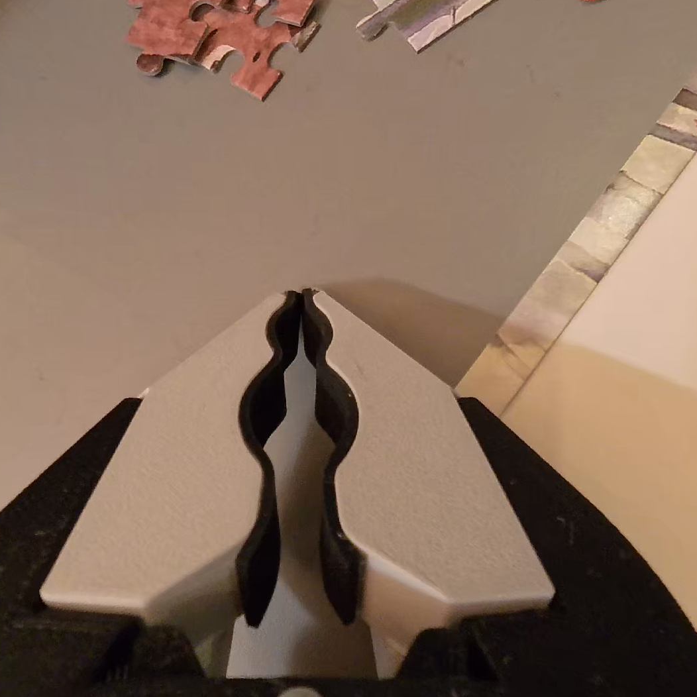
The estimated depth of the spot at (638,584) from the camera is 0.07m.
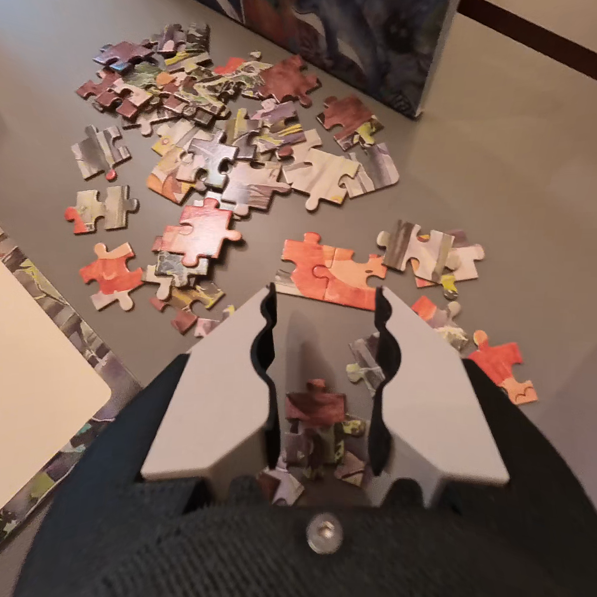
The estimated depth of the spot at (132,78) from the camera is 0.24m.
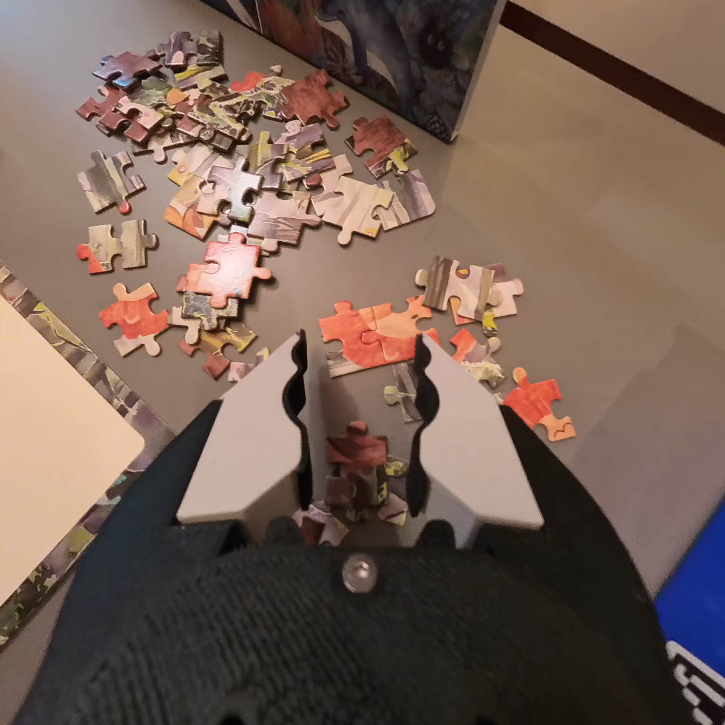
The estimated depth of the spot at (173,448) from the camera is 0.08m.
